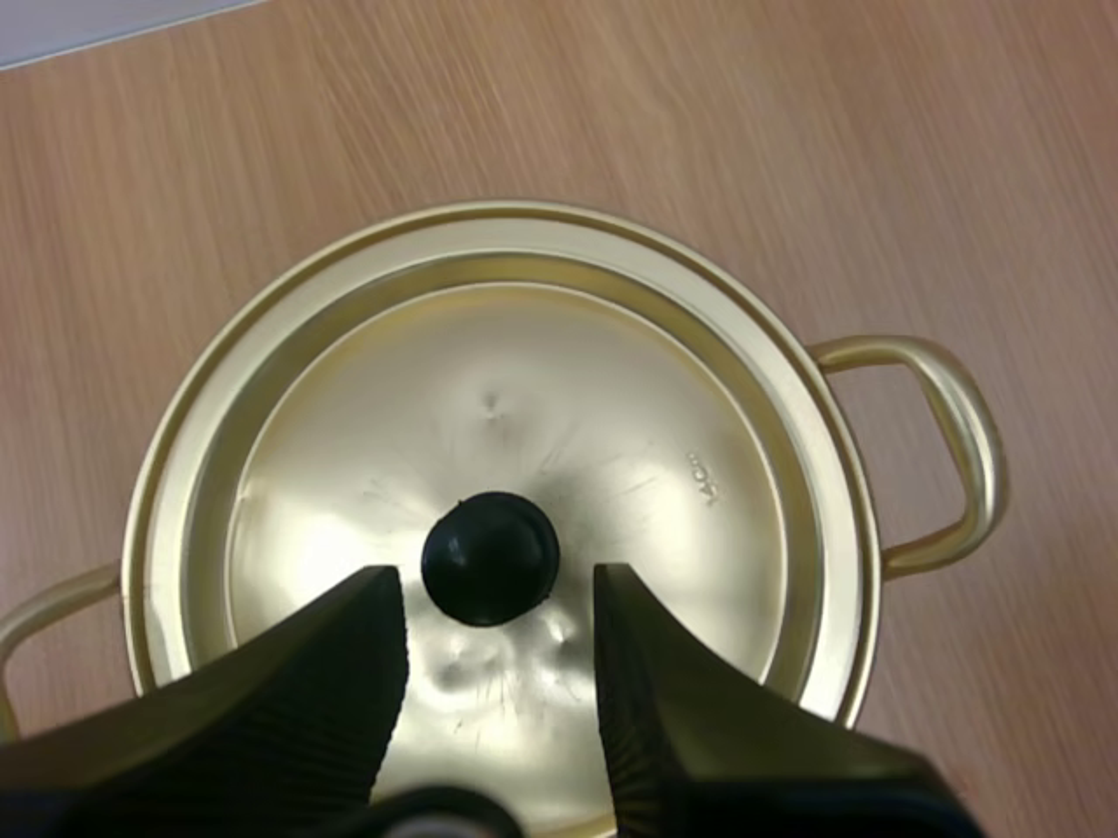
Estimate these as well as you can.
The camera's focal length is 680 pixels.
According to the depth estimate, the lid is 0.162 meters from the camera.
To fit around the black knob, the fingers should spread 0.027 meters.
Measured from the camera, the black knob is 0.129 meters away.
